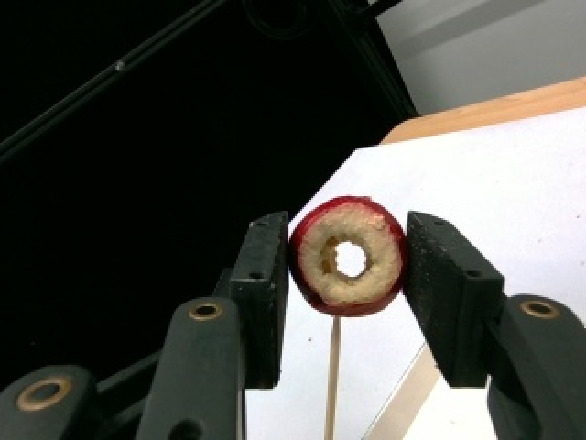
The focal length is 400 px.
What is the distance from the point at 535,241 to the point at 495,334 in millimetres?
229

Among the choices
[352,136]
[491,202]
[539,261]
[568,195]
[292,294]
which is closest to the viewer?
[539,261]

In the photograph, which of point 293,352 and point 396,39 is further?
point 396,39

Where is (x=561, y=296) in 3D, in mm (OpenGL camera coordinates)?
(151, -43, -215)

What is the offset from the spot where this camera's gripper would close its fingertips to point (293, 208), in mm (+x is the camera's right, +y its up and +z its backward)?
(-8, 47, -1258)

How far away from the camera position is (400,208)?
403 millimetres

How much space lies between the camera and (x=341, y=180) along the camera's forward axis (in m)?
0.563

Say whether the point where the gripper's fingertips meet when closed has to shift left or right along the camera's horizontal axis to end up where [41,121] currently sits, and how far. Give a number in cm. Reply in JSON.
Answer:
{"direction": "left", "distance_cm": 64.0}

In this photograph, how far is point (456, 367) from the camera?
0.238ft

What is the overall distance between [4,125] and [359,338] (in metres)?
1.069

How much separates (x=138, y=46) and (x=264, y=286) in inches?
48.23

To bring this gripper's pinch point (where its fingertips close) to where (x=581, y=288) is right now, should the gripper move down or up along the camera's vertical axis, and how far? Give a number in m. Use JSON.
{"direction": "down", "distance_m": 0.032}

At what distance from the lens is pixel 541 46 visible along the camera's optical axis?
129.1cm

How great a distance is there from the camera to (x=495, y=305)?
69 millimetres

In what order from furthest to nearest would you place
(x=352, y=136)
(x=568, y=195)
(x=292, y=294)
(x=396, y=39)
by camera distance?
(x=396, y=39) > (x=352, y=136) > (x=292, y=294) > (x=568, y=195)

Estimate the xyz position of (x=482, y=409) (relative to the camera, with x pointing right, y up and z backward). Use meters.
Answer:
(0.096, -0.096, -0.195)

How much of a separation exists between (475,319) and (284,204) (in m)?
1.286

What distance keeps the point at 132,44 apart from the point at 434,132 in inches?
36.86

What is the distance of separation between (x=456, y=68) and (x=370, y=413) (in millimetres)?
1577

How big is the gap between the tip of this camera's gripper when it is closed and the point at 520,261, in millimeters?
195

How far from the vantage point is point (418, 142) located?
49.6cm

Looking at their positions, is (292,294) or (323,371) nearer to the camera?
(323,371)

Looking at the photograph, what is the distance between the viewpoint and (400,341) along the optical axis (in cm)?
26.9

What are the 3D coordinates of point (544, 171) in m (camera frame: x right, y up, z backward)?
(0.198, 0.038, -0.302)

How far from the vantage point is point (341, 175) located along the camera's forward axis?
0.579 metres

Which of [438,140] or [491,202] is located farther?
[438,140]

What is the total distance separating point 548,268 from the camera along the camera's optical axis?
23.4 cm
